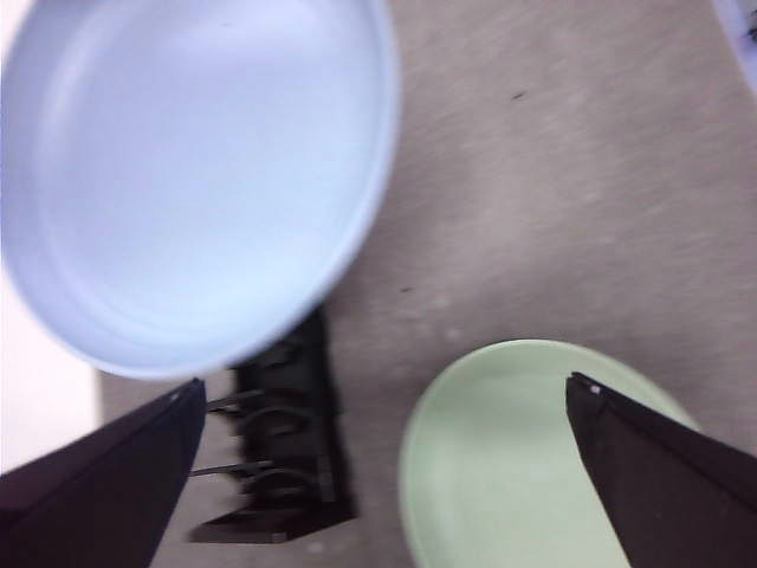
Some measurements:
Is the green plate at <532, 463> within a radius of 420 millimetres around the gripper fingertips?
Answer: Yes
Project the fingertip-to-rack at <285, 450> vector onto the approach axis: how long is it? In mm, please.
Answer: Around 261 millimetres
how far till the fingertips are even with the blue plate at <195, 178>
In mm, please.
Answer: Around 149 millimetres
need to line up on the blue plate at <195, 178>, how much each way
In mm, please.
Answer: Left 93 millimetres, up 29 millimetres
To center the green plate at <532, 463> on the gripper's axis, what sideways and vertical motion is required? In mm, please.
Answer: Right 93 millimetres, down 155 millimetres
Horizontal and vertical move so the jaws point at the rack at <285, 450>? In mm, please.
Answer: Left 86 millimetres, down 218 millimetres
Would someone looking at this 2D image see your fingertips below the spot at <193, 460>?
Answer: No
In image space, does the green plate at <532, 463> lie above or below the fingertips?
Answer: Below
